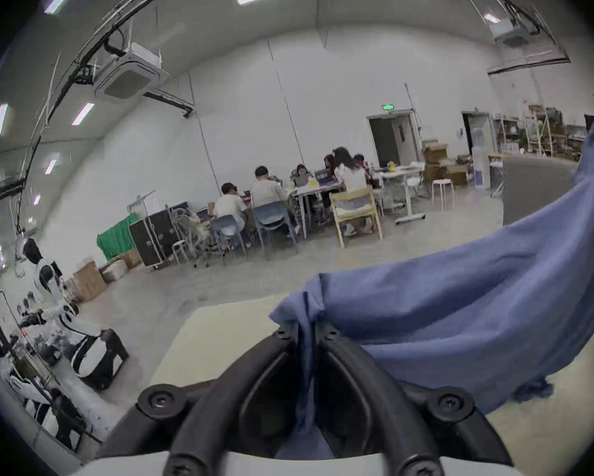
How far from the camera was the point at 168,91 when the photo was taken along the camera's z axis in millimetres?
4452

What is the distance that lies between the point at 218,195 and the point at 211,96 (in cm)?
309.1

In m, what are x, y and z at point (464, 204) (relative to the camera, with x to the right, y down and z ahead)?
(2.937, -0.589, 2.631)

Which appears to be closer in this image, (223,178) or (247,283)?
(247,283)

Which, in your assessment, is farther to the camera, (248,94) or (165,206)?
(165,206)

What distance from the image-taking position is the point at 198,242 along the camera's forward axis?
10.768 ft

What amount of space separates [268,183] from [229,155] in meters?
3.455

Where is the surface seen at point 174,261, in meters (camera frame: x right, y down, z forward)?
(-3.083, 0.600, 4.391)

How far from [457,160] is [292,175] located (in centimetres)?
438.7

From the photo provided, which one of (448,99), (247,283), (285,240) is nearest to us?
(247,283)

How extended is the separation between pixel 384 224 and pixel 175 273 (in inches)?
159.20

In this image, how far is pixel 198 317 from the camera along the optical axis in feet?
3.441

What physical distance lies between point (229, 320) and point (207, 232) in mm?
2757

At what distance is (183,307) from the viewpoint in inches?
86.67

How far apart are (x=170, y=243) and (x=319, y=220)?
12.450ft

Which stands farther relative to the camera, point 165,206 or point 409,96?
point 165,206

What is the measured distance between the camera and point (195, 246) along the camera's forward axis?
134.53 inches

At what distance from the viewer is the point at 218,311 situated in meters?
1.066

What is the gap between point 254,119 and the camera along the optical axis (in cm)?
487.6

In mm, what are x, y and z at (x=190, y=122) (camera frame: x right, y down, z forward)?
(-3296, -3524, 4874)

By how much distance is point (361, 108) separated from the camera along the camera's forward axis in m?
4.648

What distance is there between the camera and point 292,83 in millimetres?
4472

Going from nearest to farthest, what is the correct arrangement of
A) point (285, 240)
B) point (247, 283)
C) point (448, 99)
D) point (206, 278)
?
1. point (247, 283)
2. point (206, 278)
3. point (285, 240)
4. point (448, 99)
